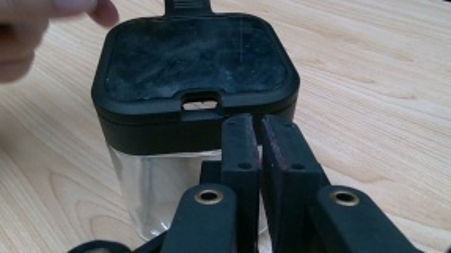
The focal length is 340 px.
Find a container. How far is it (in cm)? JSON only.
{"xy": [195, 68], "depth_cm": 12.8}
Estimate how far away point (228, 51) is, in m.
0.136
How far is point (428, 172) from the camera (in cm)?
20.4
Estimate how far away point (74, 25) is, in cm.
35.8
